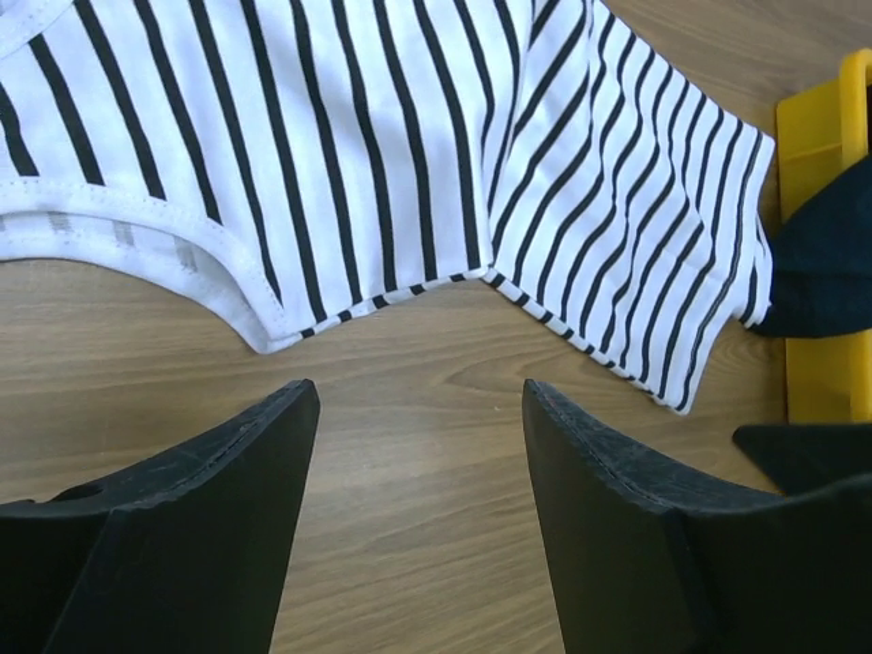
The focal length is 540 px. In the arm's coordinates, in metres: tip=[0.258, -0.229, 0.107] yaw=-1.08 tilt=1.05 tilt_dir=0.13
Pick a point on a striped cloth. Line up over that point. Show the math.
Striped cloth: at (301, 164)
Going straight down, the gripper lands at: (313, 384)
Offset right in the image: about -0.010 m
Offset up in the image: about 0.092 m
Image right, in the arm's axes = (cos(yaw), sin(yaw)) = (cos(-1.08), sin(-1.08)) = (0.471, -0.882)
Image up, in the arm's axes = (-sin(yaw), cos(yaw)) = (0.882, 0.471)
Move = offset right * image right + offset up * image up = -0.010 * (0.471, -0.882) + 0.092 * (0.882, 0.471) = (0.076, 0.052) m
Target = tip + move = (0.258, -0.229) + (0.076, 0.052) = (0.334, -0.177) m
Distance to move = sqrt(0.076^2 + 0.052^2) = 0.092 m
Lined up before the move (within 0.02 m)? 0.092 >= 0.02, so no
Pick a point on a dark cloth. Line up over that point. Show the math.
Dark cloth: at (822, 251)
Going straight down, the gripper lands at: (313, 384)
Offset right in the image: about 0.323 m
Offset up in the image: about 0.081 m
Image right, in the arm's axes = (cos(yaw), sin(yaw)) = (cos(-1.08), sin(-1.08)) = (0.471, -0.882)
Image up, in the arm's axes = (-sin(yaw), cos(yaw)) = (0.882, 0.471)
Move = offset right * image right + offset up * image up = 0.323 * (0.471, -0.882) + 0.081 * (0.882, 0.471) = (0.224, -0.247) m
Target = tip + move = (0.258, -0.229) + (0.224, -0.247) = (0.482, -0.476) m
Distance to move = sqrt(0.224^2 + (-0.247)^2) = 0.333 m
Lined up before the move (within 0.02 m)? 0.333 >= 0.02, so no
